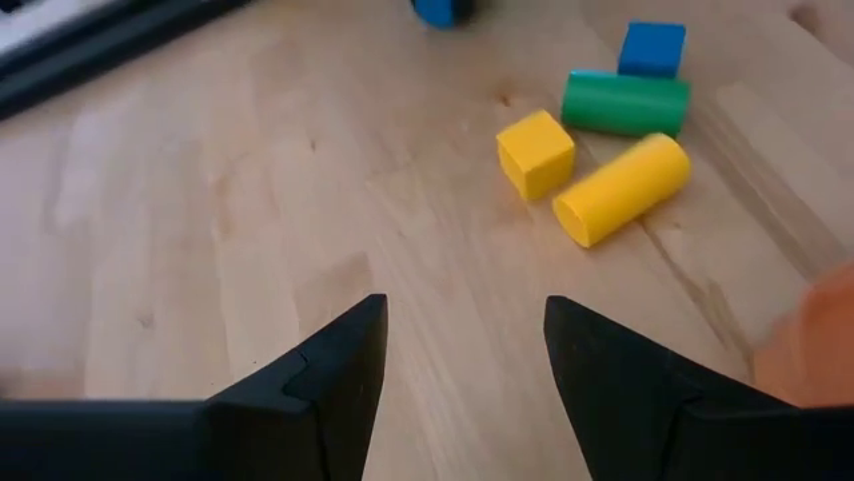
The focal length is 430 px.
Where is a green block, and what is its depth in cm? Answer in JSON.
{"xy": [615, 104], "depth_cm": 22.3}
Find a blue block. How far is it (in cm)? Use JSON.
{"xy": [650, 55], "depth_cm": 22.4}
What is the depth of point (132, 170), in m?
0.327
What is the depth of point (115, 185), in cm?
32.6
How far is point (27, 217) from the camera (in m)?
0.334
